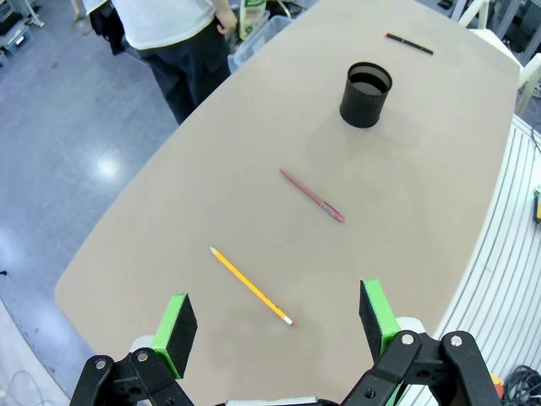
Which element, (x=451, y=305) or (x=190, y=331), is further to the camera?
(x=451, y=305)

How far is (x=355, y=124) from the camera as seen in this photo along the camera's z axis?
561mm

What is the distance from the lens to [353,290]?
465 millimetres

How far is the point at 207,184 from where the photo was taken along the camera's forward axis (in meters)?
0.54

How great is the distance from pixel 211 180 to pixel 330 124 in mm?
249

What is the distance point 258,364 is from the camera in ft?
1.42

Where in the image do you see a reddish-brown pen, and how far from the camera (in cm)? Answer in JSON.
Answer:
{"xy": [313, 194], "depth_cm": 52.0}

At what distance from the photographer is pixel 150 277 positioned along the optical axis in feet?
1.60

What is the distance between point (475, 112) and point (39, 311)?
220.5 centimetres

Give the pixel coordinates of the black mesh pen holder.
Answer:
[367,94]

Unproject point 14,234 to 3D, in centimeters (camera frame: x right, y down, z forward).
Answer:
(-176.7, 15.9, 155.0)

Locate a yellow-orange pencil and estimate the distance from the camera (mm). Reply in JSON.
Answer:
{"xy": [251, 286], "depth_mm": 470}

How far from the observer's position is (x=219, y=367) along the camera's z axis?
433 mm

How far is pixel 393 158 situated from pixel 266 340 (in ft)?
1.28

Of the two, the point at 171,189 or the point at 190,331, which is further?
the point at 171,189

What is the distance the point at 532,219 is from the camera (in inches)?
24.05

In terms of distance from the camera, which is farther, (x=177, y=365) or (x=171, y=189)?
(x=171, y=189)

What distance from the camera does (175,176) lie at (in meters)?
0.55

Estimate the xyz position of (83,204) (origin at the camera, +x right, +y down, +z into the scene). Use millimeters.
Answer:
(-1139, -43, 1590)

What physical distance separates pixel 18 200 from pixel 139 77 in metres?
1.25
